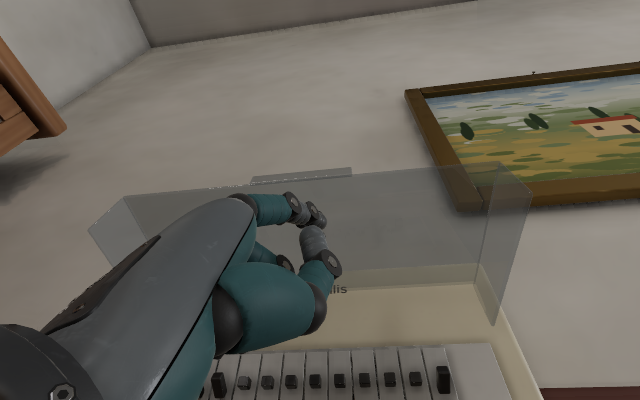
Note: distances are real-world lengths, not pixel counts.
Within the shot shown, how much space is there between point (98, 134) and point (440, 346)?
986 mm

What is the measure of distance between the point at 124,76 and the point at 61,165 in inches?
27.80

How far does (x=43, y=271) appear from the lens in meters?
0.477

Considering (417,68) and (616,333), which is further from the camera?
(417,68)

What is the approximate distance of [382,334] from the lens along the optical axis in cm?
25.8

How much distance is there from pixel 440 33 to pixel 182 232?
51.35 inches

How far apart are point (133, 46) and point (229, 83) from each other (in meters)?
0.834

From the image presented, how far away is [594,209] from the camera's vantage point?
425 mm

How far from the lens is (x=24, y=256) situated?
20.05 inches

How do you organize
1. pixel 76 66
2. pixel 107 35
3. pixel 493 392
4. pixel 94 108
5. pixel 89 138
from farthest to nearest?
pixel 107 35 → pixel 76 66 → pixel 94 108 → pixel 89 138 → pixel 493 392

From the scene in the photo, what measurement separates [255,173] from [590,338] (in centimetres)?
53.3

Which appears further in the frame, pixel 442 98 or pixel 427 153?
pixel 442 98

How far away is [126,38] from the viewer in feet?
4.716

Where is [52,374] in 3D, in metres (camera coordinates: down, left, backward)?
(0.030, 0.046, -0.052)

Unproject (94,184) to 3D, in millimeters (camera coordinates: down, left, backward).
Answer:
(-33, 483, -653)

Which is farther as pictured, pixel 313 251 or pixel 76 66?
pixel 76 66

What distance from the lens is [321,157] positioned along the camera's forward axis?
2.015 ft

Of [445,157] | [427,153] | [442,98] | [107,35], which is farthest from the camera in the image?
[107,35]

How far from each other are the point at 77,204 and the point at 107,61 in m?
1.022

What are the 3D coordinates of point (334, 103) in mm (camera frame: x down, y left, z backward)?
(-253, -38, -797)

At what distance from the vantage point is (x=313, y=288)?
0.131 metres

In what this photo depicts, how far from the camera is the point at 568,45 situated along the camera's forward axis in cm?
88.2

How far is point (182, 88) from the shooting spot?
3.453 feet
